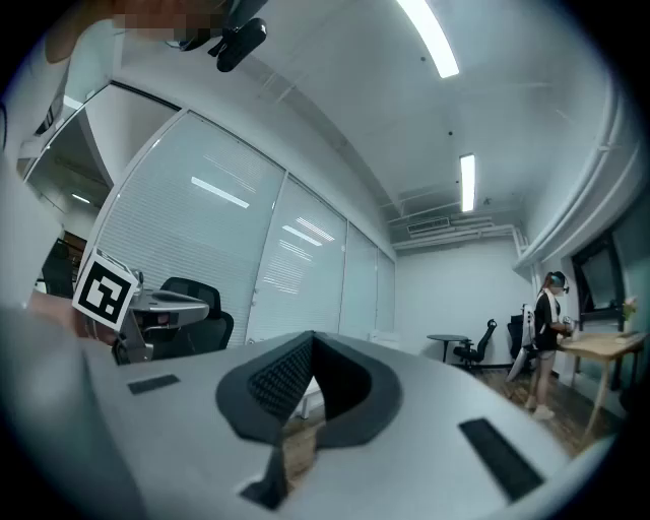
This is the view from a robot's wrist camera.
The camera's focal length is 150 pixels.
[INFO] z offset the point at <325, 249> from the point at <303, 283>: 0.29 m
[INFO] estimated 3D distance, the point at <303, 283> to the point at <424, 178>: 2.57 m
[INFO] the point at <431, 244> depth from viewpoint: 2.91 m
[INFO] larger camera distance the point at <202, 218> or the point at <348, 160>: the point at <348, 160>
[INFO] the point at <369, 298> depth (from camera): 2.28 m
